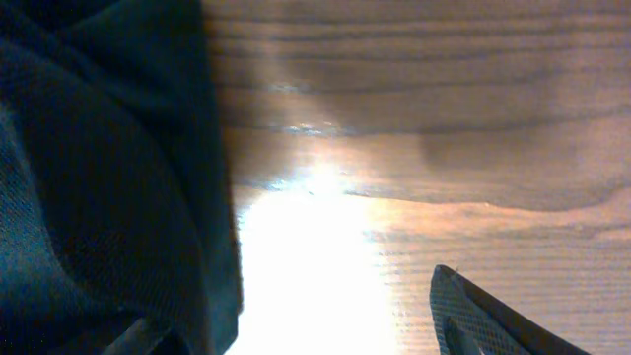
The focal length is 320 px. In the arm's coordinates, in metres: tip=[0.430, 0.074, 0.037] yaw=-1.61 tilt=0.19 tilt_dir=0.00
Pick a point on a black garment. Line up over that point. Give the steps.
Black garment: at (116, 246)
Spot straight below the gripper: (313, 230)
Gap right in the image ≈ -0.050 m
Gap up in the image ≈ 0.019 m (measured in the arm's xy plane; from this camera angle, the point appears below the landing spot)
Image right, in the arm's axes = (cos(yaw), sin(yaw)) = (cos(-1.61), sin(-1.61)) = (-0.039, -0.999)
Image up, in the arm's axes = (-sin(yaw), cos(yaw)) = (0.999, -0.039)
Move = gap right × image right + gap up × image up = -0.050 × (-0.039, -0.999) + 0.019 × (0.999, -0.039) = (0.021, 0.049) m
New position = tip + move = (0.430, 0.074) + (0.021, 0.049) = (0.451, 0.123) m
Length of the move = √(0.021² + 0.049²) = 0.053 m
Lined up before moving (within 0.02 m)? 0.053 ≥ 0.02, so no
